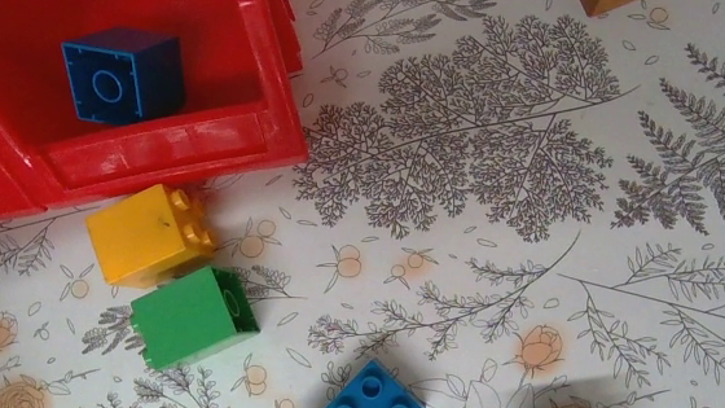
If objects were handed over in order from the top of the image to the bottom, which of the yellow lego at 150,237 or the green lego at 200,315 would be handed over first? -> The yellow lego.
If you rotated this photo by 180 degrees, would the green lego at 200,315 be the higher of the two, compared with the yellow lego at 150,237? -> Yes.
